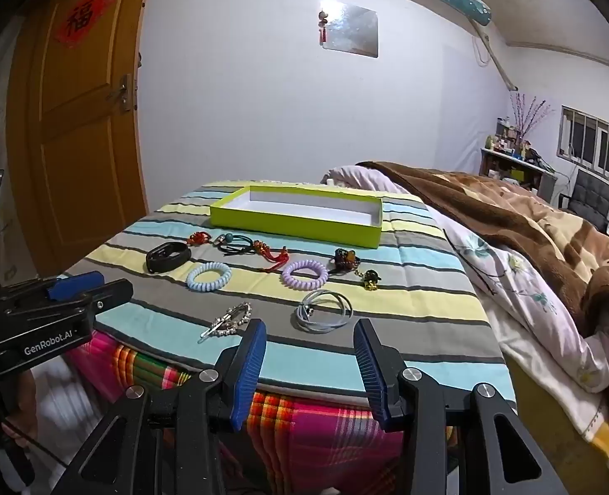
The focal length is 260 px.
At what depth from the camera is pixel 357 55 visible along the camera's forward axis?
1269mm

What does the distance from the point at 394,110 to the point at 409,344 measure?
69.26 inches

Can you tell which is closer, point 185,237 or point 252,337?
point 252,337

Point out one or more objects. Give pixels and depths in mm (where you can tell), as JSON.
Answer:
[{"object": "floral quilt", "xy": [518, 291], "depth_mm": 359}, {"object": "rhinestone hair clip", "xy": [229, 318], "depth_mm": 226}, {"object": "brown blanket", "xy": [539, 232]}, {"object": "wooden door", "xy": [81, 128]}, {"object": "black wristband", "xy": [168, 256]}, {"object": "grey cord bracelet", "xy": [324, 314]}]

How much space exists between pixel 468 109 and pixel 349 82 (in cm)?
119.7

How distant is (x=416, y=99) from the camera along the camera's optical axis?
151.2 cm

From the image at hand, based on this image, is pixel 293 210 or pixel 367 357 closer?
pixel 367 357

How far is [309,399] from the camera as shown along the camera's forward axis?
0.503ft

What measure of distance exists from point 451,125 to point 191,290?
2220 millimetres

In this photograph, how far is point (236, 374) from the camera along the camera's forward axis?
0.075 m

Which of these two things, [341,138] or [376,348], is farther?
[341,138]

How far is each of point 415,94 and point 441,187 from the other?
1.242 meters

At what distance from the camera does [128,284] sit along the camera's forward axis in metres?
0.161

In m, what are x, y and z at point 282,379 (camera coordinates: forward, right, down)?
(0.168, -0.016, 0.095)

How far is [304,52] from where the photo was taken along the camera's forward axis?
1195mm

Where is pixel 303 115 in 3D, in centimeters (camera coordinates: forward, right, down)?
(138.8, -0.9, -79.2)

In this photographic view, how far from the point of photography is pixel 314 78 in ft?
4.240

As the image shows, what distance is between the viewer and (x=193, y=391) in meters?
0.065
